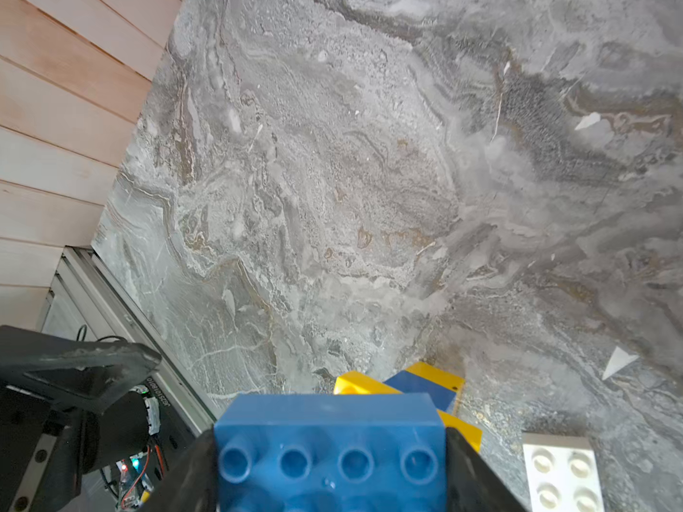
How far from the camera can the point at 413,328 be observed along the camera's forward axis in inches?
9.21

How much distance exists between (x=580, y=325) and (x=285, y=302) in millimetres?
213

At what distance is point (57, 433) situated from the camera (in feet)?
0.54

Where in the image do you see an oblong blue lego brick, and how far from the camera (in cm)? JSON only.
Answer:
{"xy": [331, 459], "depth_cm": 7.9}

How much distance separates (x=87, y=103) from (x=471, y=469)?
1.864ft

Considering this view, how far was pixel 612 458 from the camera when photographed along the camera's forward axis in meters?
0.18

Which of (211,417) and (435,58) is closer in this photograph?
(435,58)

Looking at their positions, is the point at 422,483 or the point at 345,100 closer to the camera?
the point at 422,483

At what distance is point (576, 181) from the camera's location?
7.92 inches

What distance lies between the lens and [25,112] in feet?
1.28

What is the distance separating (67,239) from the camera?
0.49 m

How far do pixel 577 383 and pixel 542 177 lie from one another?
0.12 m

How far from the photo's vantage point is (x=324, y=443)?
0.08 m

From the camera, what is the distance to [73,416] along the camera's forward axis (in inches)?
6.97

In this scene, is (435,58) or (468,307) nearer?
(468,307)

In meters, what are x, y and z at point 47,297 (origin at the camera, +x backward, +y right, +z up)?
(-0.497, -0.468, -0.062)

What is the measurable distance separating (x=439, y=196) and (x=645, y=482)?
18.6 cm

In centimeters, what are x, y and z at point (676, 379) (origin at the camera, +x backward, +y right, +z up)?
(-17.0, 17.2, -6.0)
